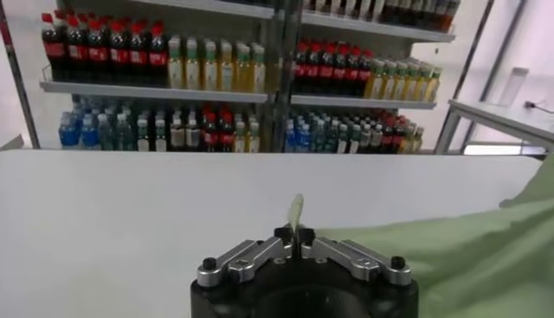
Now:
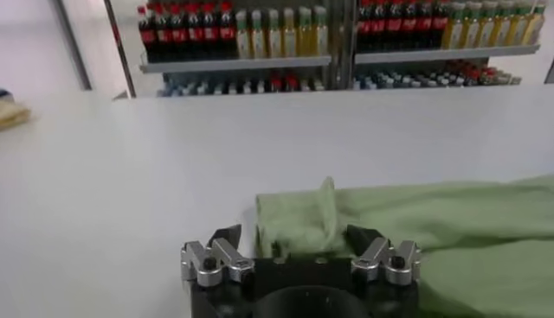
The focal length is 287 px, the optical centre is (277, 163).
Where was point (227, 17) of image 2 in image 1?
[158, 42]
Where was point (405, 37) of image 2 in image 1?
[335, 84]
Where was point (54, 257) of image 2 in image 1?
out of view
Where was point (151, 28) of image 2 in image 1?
[61, 42]
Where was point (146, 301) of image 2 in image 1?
out of view
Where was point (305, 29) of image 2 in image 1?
[243, 66]
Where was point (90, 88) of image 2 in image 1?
out of view
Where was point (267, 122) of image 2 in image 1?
[221, 198]
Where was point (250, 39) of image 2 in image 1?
[184, 68]
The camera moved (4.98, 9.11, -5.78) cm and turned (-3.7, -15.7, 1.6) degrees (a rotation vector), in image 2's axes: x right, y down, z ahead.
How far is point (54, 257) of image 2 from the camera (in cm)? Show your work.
Same point in image 1: out of view, so can't triangulate
Estimated depth ≈ 23.9 cm
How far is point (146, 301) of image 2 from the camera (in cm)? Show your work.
Same point in image 1: out of view, so can't triangulate
Estimated depth ≈ 20.3 cm
